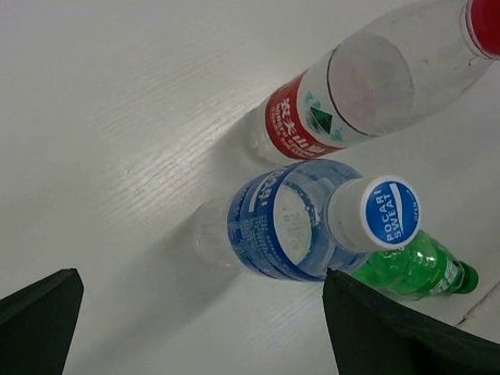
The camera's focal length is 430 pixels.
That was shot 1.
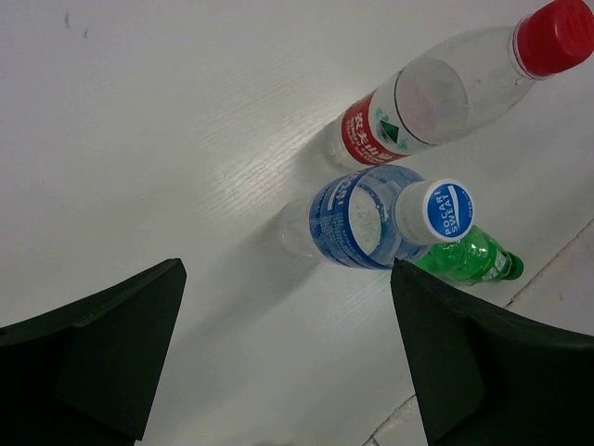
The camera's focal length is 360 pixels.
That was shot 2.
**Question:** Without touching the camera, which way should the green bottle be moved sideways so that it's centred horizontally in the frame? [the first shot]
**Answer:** left

